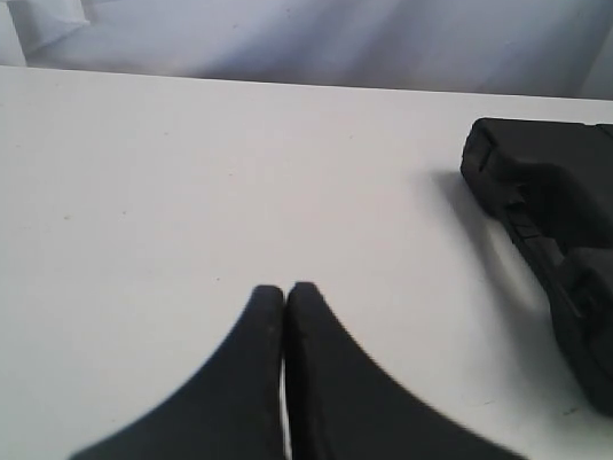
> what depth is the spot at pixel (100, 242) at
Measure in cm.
I'd say 41.2 centimetres.
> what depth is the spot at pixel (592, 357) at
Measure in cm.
I'd say 32.3 centimetres.
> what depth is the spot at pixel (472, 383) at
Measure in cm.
I'd say 34.0 centimetres.
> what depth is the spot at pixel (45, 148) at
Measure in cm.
I'd say 51.4 centimetres.
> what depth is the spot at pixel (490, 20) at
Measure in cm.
I'd say 80.4 centimetres.
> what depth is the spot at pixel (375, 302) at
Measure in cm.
I'd say 38.6 centimetres.
